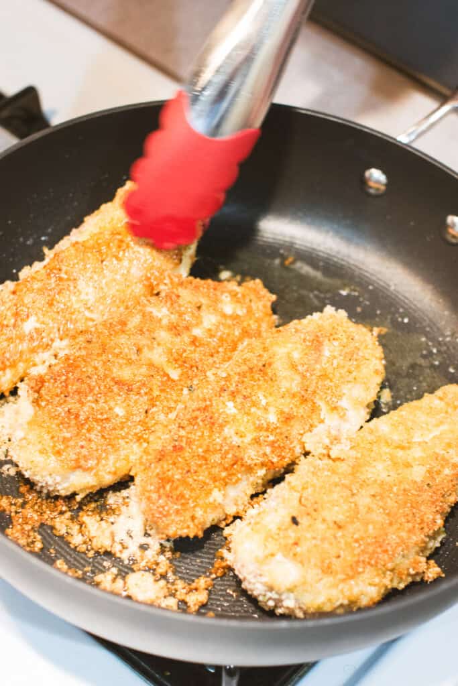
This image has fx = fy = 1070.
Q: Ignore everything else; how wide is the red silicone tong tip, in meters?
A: 0.055 m.
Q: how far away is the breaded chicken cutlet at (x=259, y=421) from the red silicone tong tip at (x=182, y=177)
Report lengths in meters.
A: 0.120 m.
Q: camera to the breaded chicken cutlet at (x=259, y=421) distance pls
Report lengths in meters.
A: 0.499 m.
